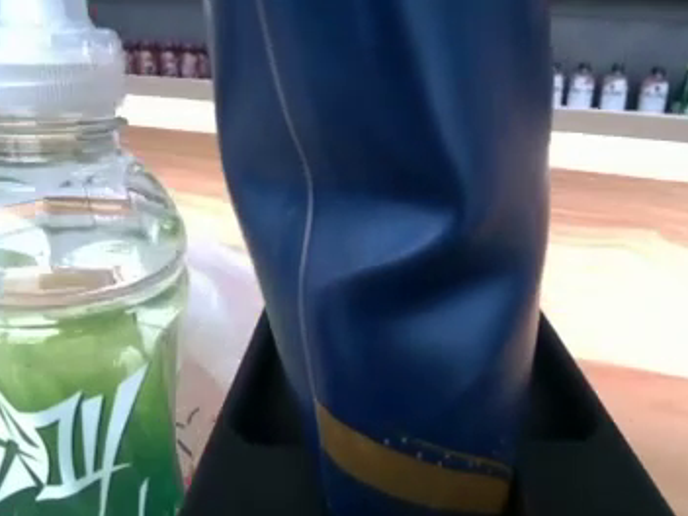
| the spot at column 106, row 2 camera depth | 209.6 cm |
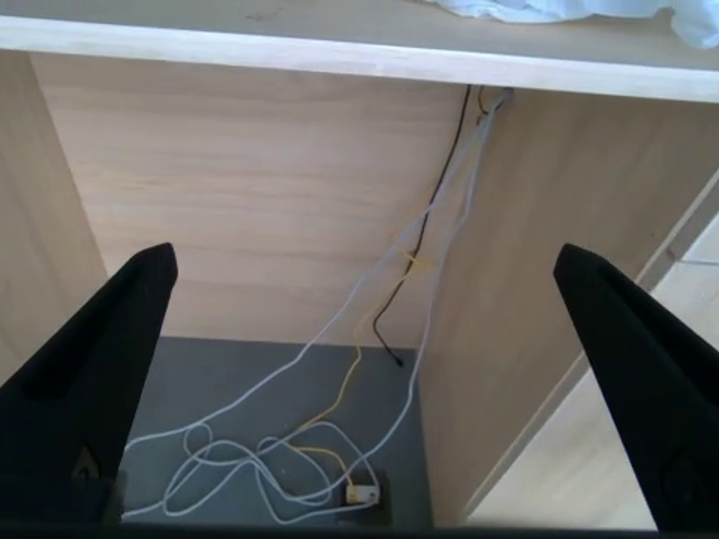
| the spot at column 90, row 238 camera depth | 109.8 cm |
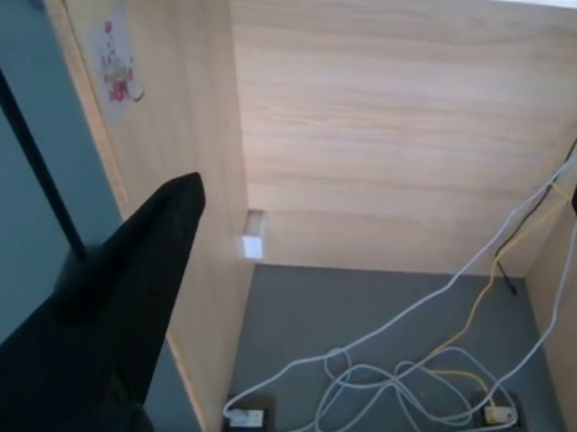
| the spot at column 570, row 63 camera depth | 89.8 cm |
